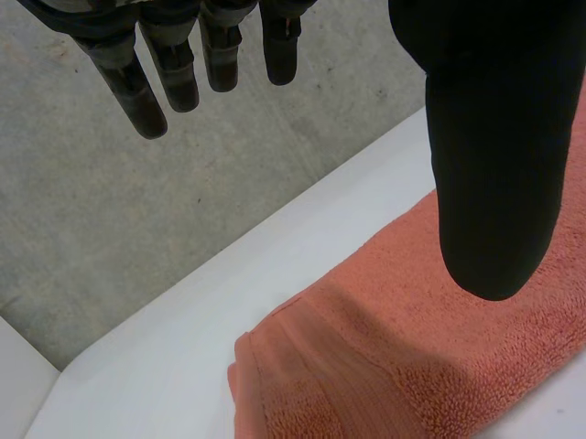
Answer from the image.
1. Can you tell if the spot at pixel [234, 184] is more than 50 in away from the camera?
no
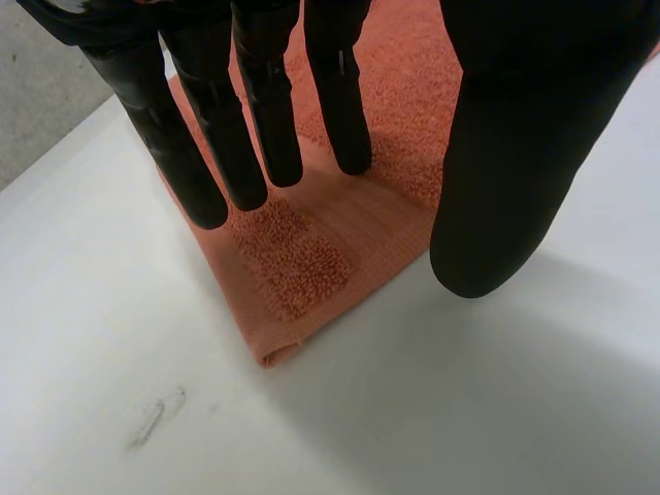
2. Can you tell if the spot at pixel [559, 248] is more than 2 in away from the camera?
yes
